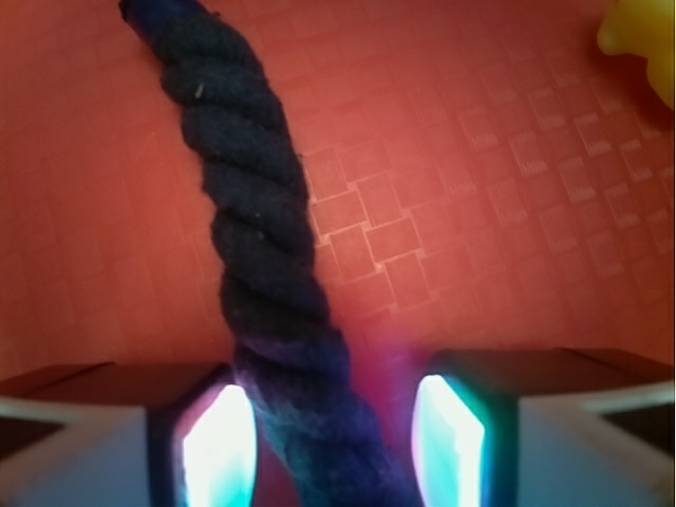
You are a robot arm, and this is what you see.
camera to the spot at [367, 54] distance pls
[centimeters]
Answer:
6.7 centimeters
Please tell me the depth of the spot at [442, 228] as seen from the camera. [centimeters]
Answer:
6.6 centimeters
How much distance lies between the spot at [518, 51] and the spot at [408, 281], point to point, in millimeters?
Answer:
54 millimeters
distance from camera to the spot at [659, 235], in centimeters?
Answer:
6.8 centimeters
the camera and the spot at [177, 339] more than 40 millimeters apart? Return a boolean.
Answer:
true
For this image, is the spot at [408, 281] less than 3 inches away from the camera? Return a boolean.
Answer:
true
